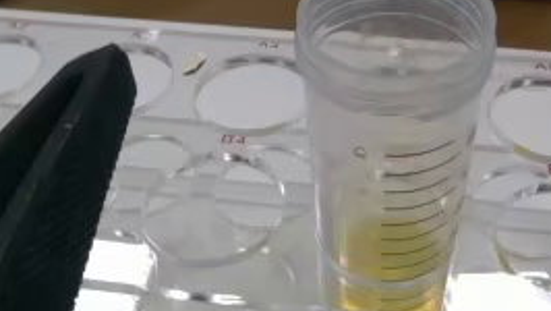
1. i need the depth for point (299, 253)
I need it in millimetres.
About 175 millimetres from the camera.
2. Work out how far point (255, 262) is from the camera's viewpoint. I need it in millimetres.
179 millimetres, roughly.
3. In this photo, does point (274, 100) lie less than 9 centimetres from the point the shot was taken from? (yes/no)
No
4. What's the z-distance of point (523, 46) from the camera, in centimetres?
142.1 centimetres.
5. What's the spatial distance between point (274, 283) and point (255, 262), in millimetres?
I get 7 millimetres.
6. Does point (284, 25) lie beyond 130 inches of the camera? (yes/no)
No
